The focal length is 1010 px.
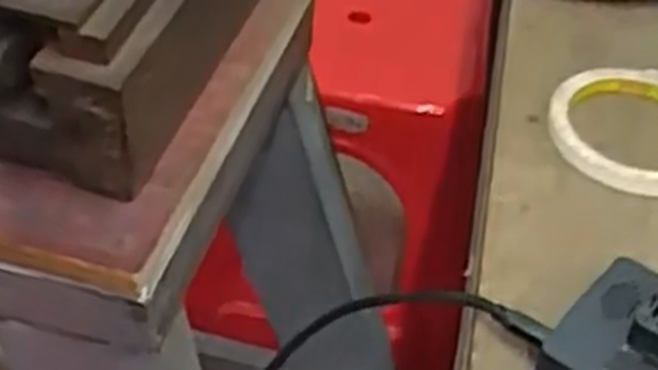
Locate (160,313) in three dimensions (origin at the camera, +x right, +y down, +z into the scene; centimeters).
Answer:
(-9.1, 7.0, 55.3)

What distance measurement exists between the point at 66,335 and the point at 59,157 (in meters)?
0.099

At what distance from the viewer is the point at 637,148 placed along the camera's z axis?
0.533 meters

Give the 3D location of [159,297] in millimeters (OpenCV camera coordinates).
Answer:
(-90, 60, 543)

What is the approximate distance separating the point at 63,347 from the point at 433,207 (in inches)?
19.92

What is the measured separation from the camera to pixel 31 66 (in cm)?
50.4

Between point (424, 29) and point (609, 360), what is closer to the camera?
point (609, 360)

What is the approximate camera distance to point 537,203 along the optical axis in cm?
51.2

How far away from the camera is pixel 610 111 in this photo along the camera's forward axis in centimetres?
56.6

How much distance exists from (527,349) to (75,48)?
9.99 inches

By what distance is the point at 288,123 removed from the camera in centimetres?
74.8

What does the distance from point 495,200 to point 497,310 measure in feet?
0.267

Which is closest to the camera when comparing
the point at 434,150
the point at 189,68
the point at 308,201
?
the point at 189,68

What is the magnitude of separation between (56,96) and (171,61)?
0.073 meters

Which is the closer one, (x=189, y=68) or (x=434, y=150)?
(x=189, y=68)

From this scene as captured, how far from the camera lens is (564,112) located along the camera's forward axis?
1.782ft

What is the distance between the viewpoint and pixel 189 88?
0.566 meters

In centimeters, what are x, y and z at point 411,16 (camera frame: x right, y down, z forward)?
(8.8, -17.7, 107.8)

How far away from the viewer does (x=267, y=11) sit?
66.1cm

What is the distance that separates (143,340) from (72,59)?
6.10 inches

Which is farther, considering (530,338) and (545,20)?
(545,20)

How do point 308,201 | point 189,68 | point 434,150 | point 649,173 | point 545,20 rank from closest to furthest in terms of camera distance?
point 649,173 < point 189,68 < point 545,20 < point 308,201 < point 434,150

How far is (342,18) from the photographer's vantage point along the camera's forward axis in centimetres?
107.0
